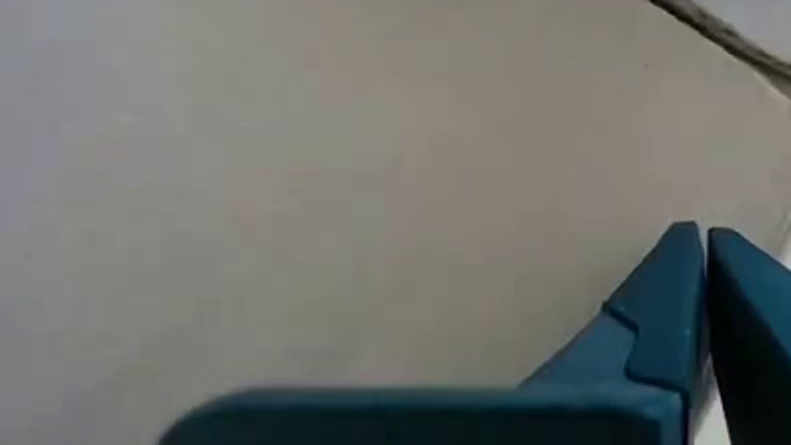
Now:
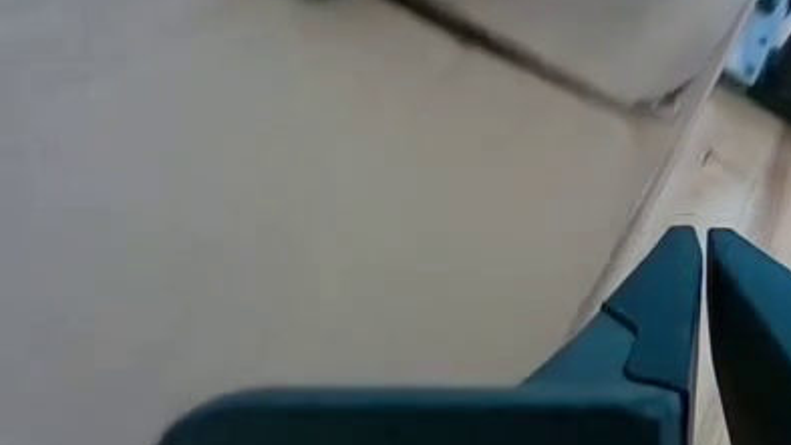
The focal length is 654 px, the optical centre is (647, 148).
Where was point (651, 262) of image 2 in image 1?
on the gripper
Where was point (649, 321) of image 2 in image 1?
on the gripper
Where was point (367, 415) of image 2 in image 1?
on the gripper
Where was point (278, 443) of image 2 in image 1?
on the gripper
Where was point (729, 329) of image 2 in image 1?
on the gripper
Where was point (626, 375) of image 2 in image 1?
on the gripper
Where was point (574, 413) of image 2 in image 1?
on the gripper
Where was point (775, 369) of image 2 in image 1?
on the gripper
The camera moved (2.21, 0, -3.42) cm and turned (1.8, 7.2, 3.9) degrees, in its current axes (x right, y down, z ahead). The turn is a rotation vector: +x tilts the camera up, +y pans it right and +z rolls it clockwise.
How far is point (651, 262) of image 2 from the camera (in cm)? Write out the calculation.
Same point in image 1: it moves with the camera, so can't triangulate
Estimated depth ≈ 8.9 cm
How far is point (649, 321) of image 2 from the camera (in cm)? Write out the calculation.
Same point in image 1: it moves with the camera, so can't triangulate
Estimated depth ≈ 7.1 cm
